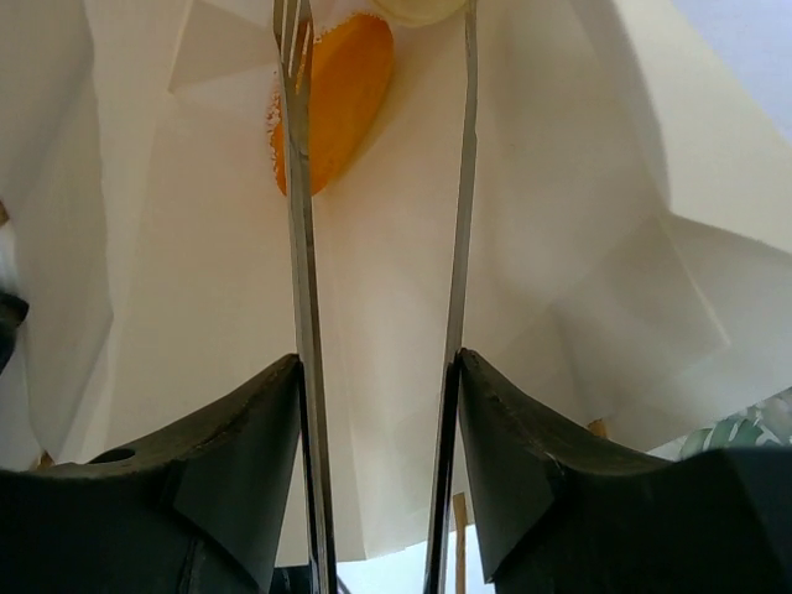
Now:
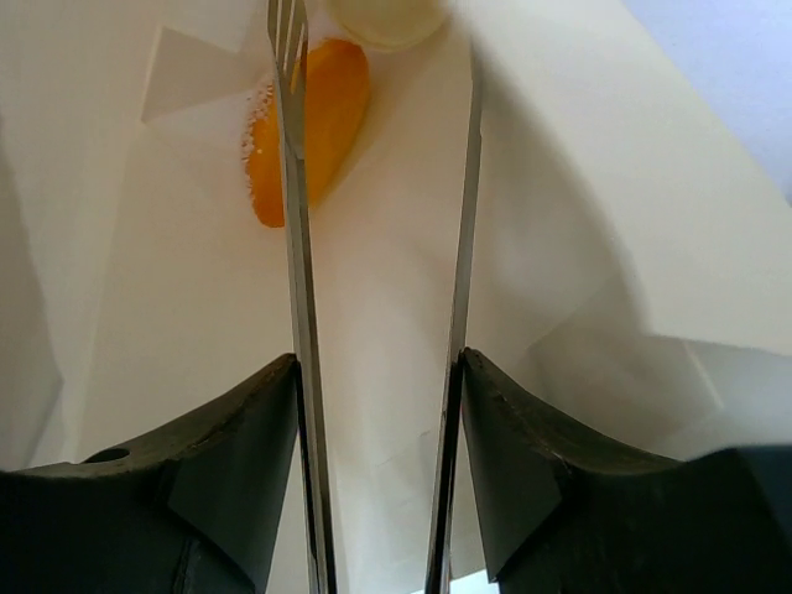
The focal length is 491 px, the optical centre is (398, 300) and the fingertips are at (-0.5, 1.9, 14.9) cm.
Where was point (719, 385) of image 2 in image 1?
[725, 323]
